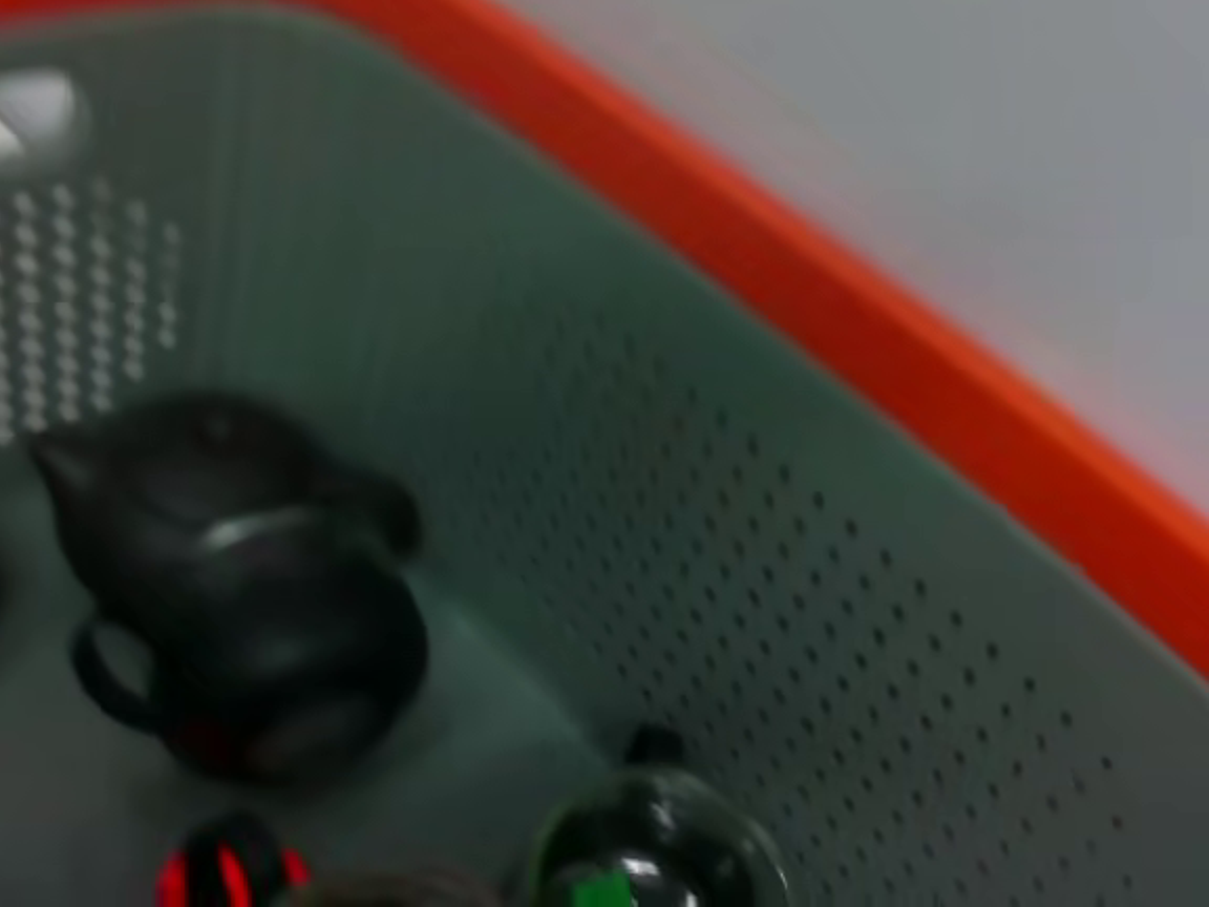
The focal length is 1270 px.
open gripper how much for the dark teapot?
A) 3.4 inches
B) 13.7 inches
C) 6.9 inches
A
